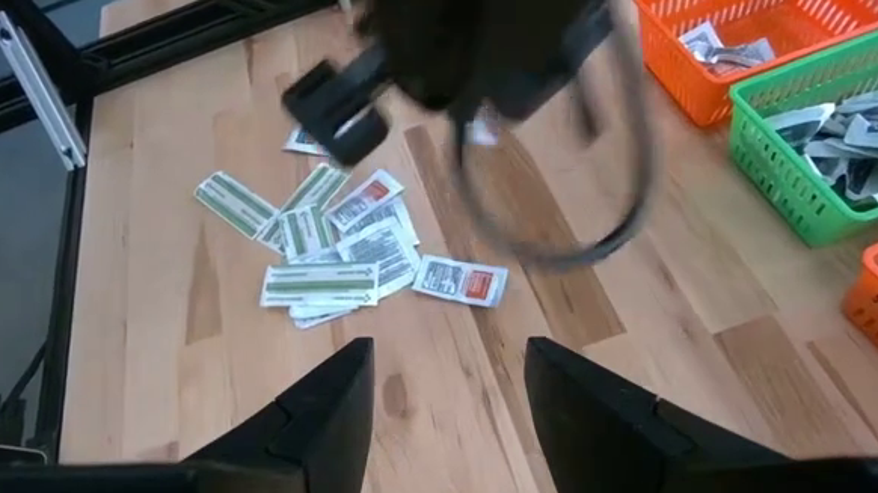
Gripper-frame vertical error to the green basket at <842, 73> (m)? Move the gripper 0.067 m up.
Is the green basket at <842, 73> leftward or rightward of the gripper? Right, judging by the image.
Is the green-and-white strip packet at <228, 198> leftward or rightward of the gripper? Left, judging by the image.
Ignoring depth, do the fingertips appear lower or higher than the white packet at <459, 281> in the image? The fingertips are lower in the image.
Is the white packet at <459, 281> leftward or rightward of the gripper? Right, judging by the image.
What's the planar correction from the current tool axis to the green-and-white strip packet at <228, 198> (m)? You'd move 0.172 m left and 0.035 m down.
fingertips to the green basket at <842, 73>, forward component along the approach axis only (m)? The green basket at <842, 73>: 0.250 m.
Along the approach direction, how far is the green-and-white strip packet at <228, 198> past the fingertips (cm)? 33.1 cm along the approach axis.
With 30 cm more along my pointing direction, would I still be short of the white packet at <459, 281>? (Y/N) N.
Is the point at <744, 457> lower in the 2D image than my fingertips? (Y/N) Y.
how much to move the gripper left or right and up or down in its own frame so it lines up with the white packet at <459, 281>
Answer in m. Move 0.024 m right and 0.072 m down.
